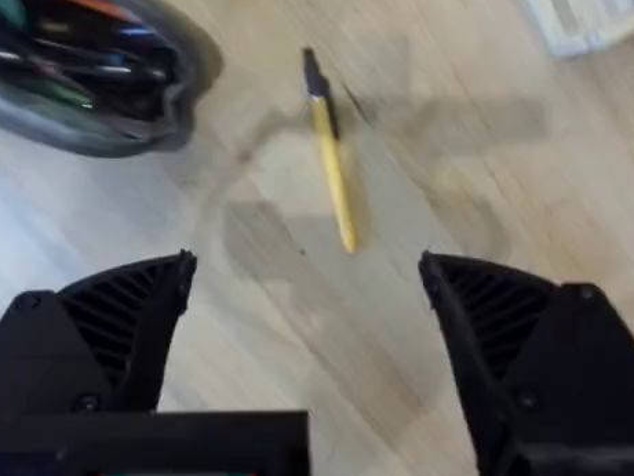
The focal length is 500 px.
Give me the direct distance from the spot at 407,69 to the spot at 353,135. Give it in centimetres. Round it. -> 6 centimetres
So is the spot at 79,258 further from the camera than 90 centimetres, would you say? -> No
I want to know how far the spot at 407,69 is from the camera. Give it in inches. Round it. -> 14 inches
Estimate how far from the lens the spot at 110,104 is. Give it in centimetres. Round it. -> 29 centimetres
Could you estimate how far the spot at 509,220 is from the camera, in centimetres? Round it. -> 37 centimetres
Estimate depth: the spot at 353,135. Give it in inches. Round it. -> 14 inches
